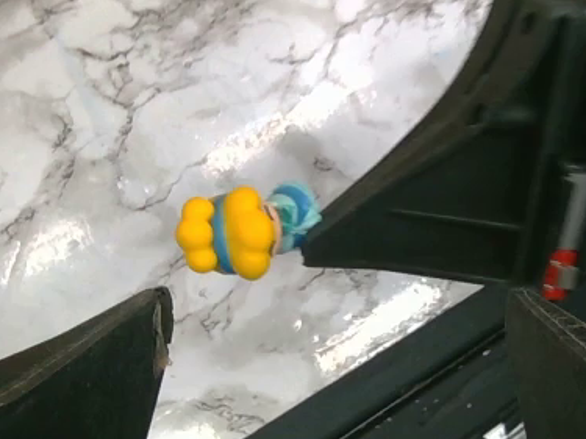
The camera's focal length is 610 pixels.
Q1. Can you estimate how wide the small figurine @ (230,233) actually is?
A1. I'd say 1.1 inches.

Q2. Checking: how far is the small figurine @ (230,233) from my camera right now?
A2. Maybe 7.3 inches.

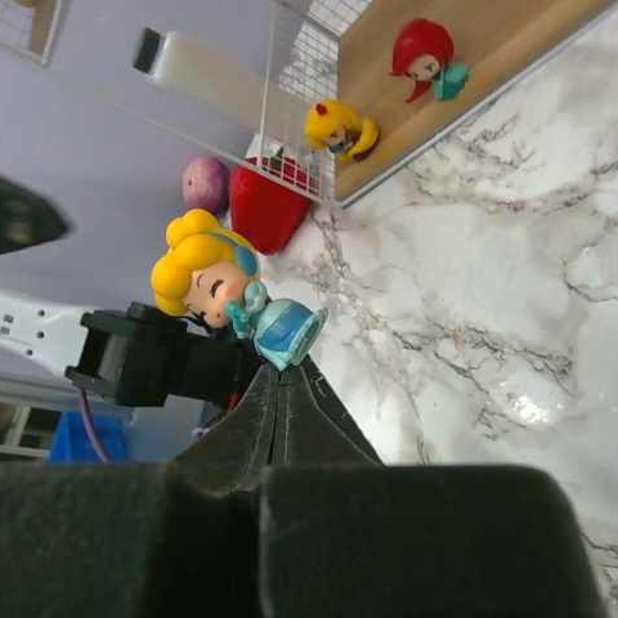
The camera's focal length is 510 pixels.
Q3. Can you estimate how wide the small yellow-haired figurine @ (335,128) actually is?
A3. I'd say 1.4 inches.

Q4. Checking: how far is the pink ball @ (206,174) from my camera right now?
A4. Maybe 25.3 inches.

